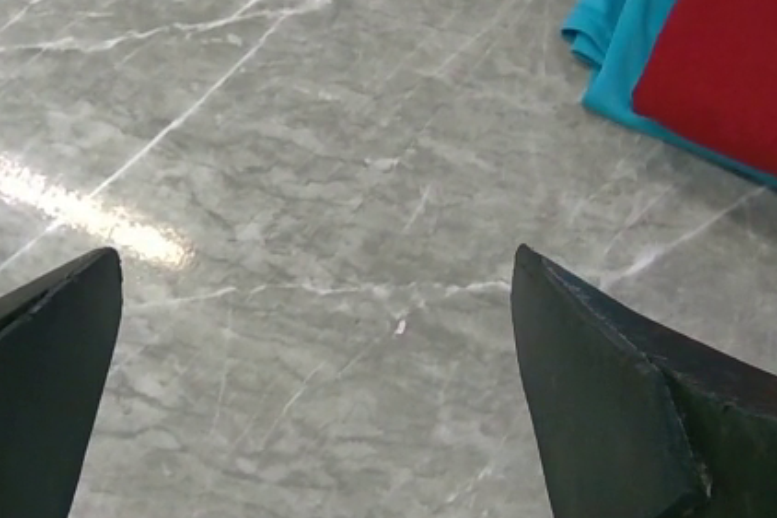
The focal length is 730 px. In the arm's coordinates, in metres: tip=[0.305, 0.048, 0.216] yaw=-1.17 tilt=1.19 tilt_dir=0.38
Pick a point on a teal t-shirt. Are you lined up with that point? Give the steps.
Teal t-shirt: pixel (619, 15)
Spot straight below the gripper: (310, 351)
Error right in the picture ≈ 0.166 m
Error up in the picture ≈ 0.176 m
Picture right, in the arm's axes = (cos(yaw), sin(yaw)) = (cos(-1.17), sin(-1.17)) = (0.390, -0.921)
Picture up, in the arm's axes = (-sin(yaw), cos(yaw)) = (0.921, 0.390)
Move = error right · picture right + error up · picture up = 0.166 · (0.390, -0.921) + 0.176 · (0.921, 0.390) = (0.227, -0.084) m
New position = tip + move = (0.305, 0.048) + (0.227, -0.084) = (0.532, -0.036) m
Length of the move = √(0.227² + (-0.084)²) = 0.242 m
Lined up (within 0.02 m)? 0.242 ≥ 0.02, so no
